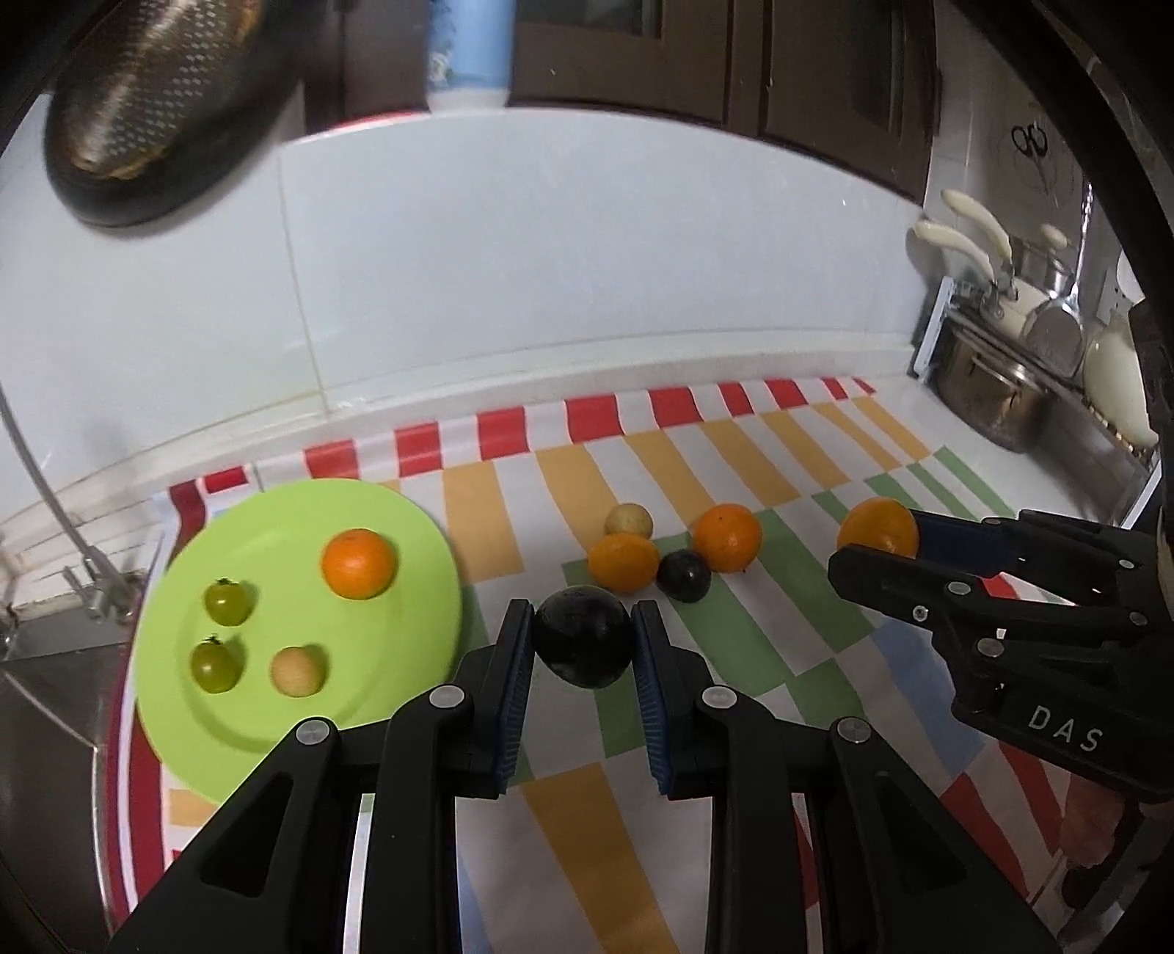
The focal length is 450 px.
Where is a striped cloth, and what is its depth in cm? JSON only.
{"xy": [734, 470], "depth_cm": 32.6}
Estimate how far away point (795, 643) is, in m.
0.217
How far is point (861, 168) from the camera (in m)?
0.358
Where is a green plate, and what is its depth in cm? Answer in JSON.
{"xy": [250, 705], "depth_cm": 16.7}
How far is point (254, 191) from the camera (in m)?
0.174
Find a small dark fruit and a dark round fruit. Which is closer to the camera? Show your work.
Small dark fruit: at (683, 577), depth ≈ 22.7 cm
Dark round fruit: at (584, 644), depth ≈ 10.3 cm
Comparison: 10.3 < 22.7
Closer to the camera: dark round fruit
